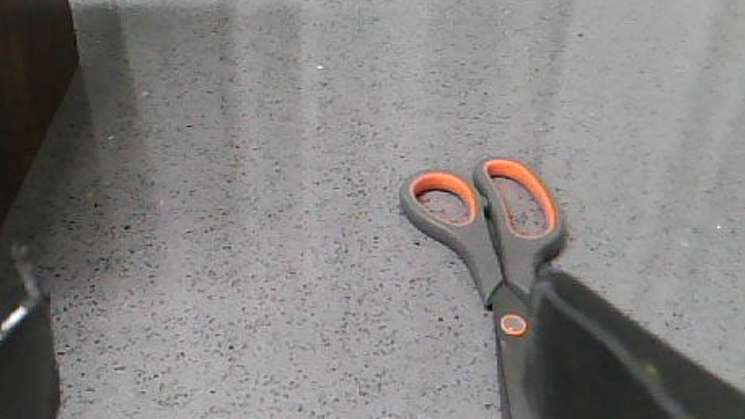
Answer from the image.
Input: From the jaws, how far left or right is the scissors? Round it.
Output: right by 4 inches
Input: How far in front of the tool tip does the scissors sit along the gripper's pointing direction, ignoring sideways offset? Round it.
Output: approximately 9 inches
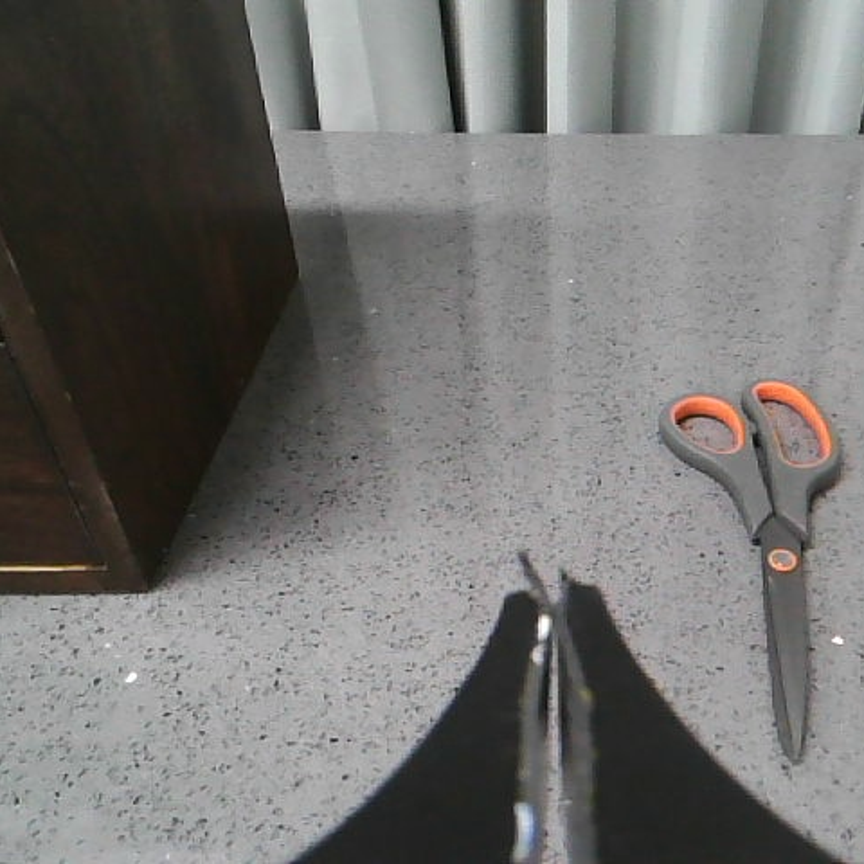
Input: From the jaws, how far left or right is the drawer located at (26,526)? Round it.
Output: left by 7 inches
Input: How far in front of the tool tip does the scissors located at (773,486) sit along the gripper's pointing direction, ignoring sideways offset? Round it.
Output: approximately 9 inches
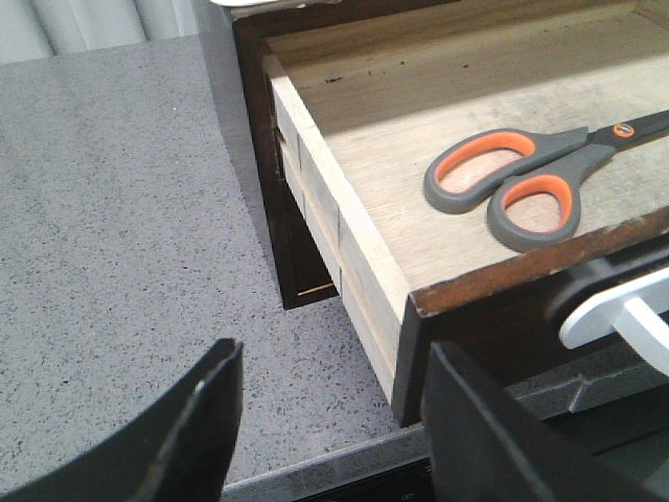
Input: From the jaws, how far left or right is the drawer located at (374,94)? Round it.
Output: right by 1 inch
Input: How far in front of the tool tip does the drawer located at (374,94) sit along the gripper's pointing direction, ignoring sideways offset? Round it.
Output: approximately 9 inches
